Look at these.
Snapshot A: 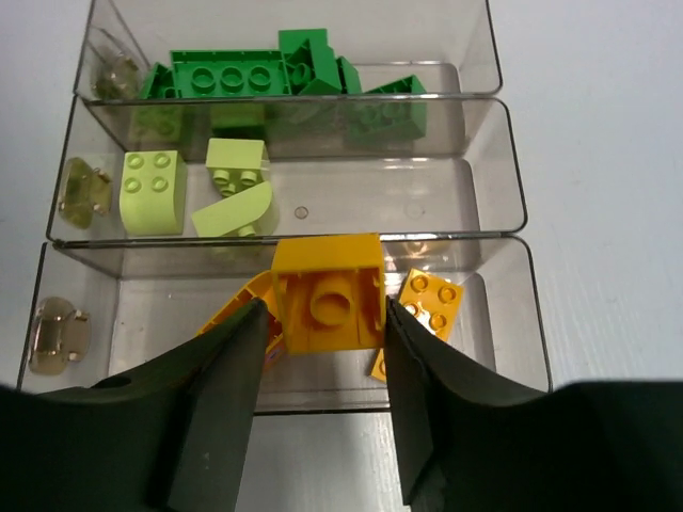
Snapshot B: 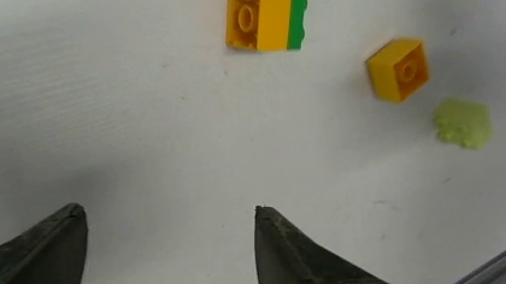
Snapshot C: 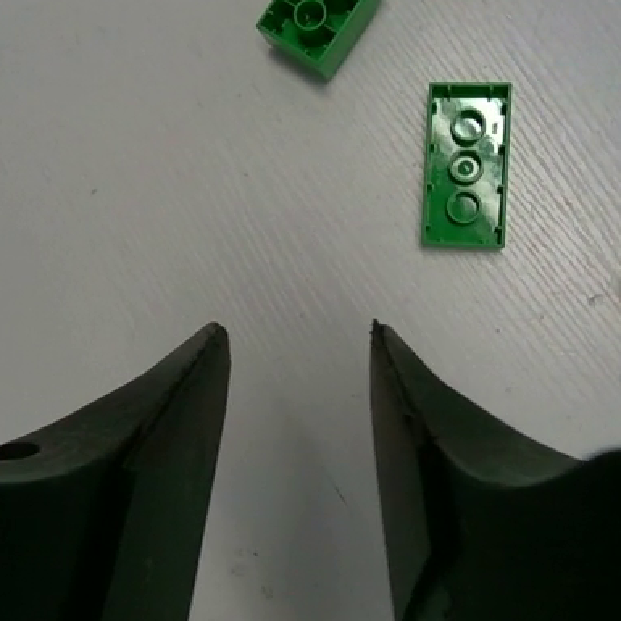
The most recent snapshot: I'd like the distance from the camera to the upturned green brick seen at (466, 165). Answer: In camera coordinates, the upturned green brick seen at (466, 165) has a depth of 252 millimetres.
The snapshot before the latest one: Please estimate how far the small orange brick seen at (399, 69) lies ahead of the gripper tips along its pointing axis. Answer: The small orange brick seen at (399, 69) lies ahead of the gripper tips, along the gripper axis, by 168 millimetres.
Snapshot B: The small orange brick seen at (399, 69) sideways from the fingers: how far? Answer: Measured sideways from the fingers, the position of the small orange brick seen at (399, 69) is 147 millimetres right.
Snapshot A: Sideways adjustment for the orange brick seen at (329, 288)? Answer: The left/right gap between the gripper fingers and the orange brick seen at (329, 288) measures 3 millimetres right.
